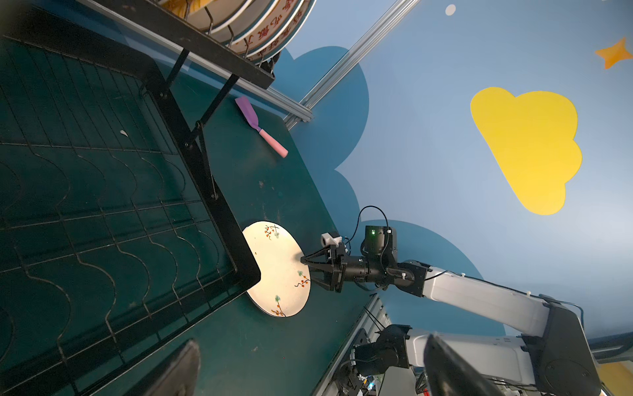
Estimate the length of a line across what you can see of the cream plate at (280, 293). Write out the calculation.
True span ~ 18.6 cm
Opposite edges: (274, 223), (281, 316)
Span in pixels = sqrt((281 - 274)**2 + (316 - 223)**2) = 93 px
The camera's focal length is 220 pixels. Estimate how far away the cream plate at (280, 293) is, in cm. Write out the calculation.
Depth = focal length * true span / span in pixels = 220 * 18.6 / 93 = 44.0 cm
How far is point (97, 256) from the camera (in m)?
0.262
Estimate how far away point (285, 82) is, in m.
0.756
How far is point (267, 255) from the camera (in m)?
0.474
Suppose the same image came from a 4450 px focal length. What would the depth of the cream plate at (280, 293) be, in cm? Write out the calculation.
Depth = focal length * true span / span in pixels = 4450 * 18.6 / 93 = 890.0 cm
